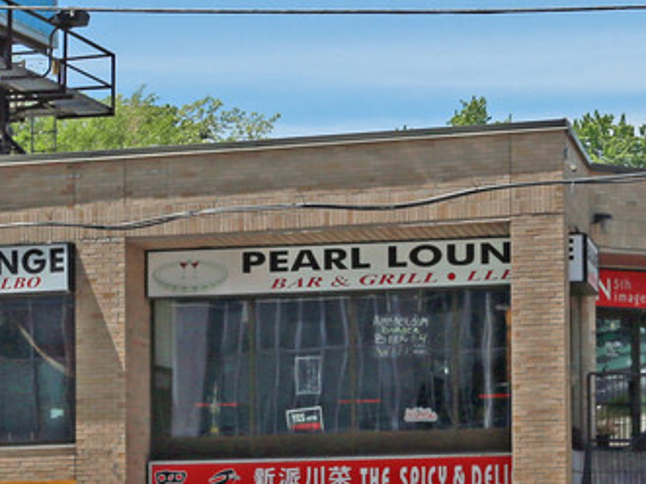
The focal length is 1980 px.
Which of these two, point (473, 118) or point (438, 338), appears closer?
point (438, 338)

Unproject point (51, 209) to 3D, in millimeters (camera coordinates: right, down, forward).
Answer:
(-4051, -471, 30383)

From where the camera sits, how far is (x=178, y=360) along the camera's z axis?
30.5 m

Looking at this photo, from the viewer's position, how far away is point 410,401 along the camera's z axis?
29.3 m

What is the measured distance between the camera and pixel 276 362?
30001 mm

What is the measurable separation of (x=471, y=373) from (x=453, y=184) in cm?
281

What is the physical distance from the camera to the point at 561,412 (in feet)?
91.2

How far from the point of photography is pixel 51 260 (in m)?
30.2

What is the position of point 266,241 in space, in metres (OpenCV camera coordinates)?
(-0.83, -0.01, 29.79)

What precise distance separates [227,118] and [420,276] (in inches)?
1730

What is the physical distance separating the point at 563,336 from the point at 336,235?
3834mm

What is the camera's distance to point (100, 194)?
99.2 feet

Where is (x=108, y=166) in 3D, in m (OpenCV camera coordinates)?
(-3.20, -1.12, 30.31)

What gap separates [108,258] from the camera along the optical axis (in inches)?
1183

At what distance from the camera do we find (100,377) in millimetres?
29846

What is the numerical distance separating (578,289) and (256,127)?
43552mm

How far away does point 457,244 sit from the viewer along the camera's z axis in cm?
2913

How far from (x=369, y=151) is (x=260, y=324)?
3.23 metres

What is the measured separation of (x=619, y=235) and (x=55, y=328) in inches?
341

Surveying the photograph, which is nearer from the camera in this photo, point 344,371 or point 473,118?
point 344,371

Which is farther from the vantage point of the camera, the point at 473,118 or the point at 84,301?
the point at 473,118
